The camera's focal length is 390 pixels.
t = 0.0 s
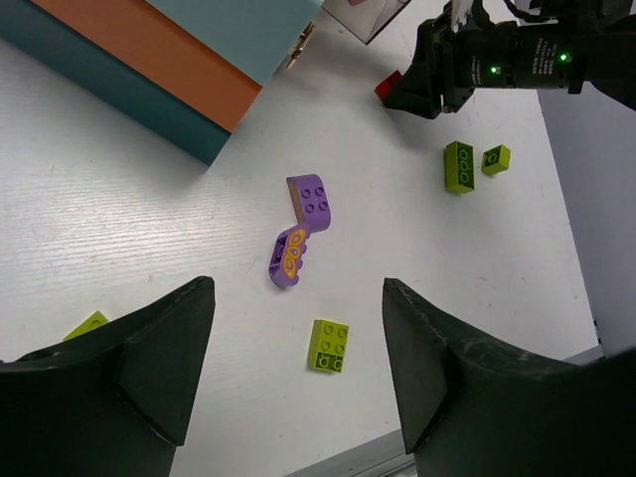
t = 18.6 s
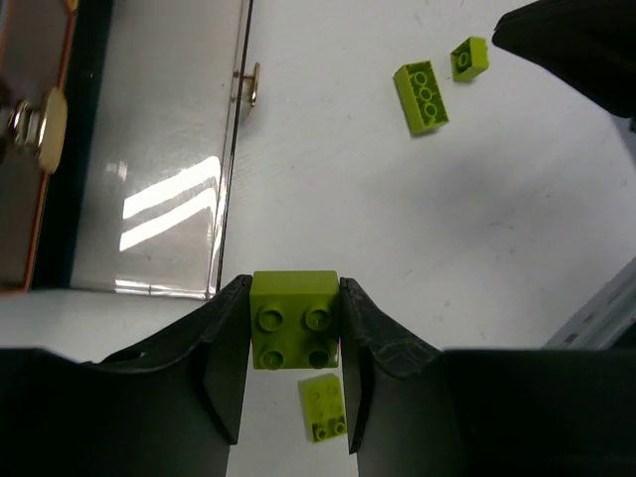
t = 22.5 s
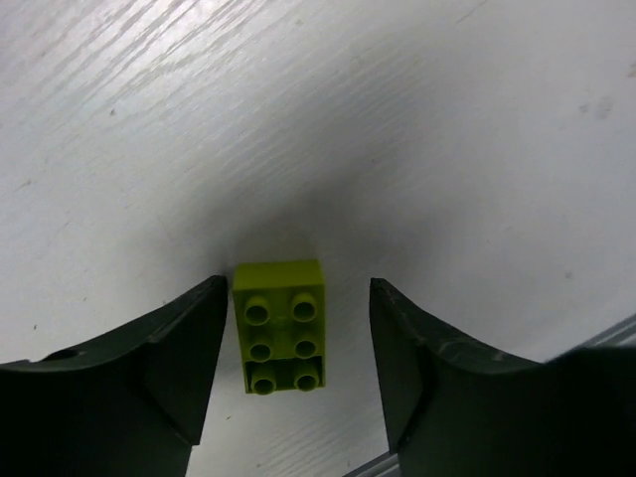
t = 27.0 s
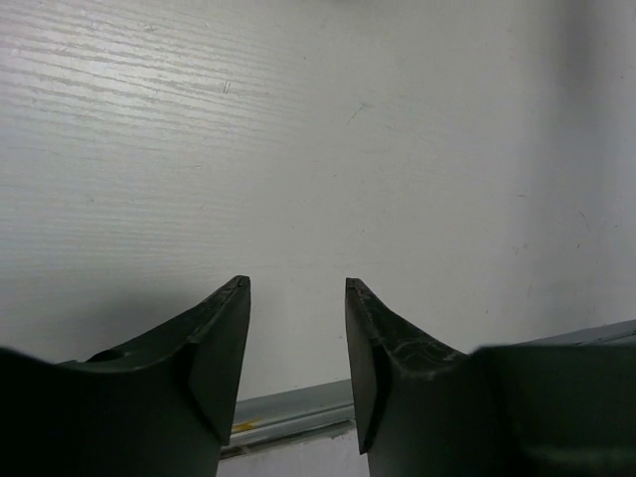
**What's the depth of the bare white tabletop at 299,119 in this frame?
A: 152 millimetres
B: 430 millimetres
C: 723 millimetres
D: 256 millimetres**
D

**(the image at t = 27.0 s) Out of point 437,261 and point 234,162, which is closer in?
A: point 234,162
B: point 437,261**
A

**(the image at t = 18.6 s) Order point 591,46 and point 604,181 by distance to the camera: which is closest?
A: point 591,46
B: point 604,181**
A

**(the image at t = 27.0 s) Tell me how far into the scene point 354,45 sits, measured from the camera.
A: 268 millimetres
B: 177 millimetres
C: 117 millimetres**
A

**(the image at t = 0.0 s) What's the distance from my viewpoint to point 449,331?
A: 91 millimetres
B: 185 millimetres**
A

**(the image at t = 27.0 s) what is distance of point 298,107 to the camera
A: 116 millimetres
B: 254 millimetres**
B

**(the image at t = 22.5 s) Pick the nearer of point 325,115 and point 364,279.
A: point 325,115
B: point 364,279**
A

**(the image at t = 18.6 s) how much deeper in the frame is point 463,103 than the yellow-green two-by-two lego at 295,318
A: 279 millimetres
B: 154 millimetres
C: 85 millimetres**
A

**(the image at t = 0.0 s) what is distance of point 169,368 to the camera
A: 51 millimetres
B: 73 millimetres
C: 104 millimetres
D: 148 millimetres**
C

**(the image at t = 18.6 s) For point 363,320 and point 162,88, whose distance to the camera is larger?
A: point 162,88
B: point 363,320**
A

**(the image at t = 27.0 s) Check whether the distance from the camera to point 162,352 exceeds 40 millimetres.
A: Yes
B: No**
A

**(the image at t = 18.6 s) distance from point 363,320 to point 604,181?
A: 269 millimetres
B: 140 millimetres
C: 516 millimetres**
C

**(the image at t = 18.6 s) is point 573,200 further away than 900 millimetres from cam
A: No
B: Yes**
A

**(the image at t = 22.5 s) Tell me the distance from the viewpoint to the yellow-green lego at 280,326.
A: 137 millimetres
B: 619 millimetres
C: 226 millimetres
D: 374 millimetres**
A

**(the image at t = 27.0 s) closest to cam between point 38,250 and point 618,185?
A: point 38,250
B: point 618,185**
A

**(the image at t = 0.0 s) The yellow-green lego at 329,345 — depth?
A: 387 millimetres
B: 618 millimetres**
A

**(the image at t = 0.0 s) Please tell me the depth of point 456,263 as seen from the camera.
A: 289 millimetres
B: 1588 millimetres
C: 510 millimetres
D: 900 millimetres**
C

